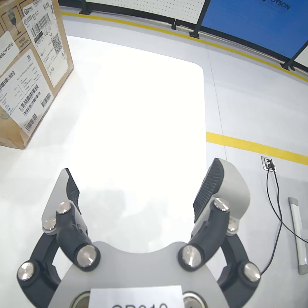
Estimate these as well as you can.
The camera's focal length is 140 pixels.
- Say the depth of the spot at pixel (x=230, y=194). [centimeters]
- 7.9 centimeters
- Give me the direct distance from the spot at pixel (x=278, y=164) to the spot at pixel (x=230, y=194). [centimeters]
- 146.5 centimeters
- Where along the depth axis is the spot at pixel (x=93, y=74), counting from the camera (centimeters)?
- 32.9 centimeters
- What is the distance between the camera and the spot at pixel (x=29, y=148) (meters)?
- 0.231 meters
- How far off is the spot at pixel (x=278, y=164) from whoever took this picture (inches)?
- 45.6 inches
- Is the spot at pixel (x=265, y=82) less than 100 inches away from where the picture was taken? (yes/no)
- yes
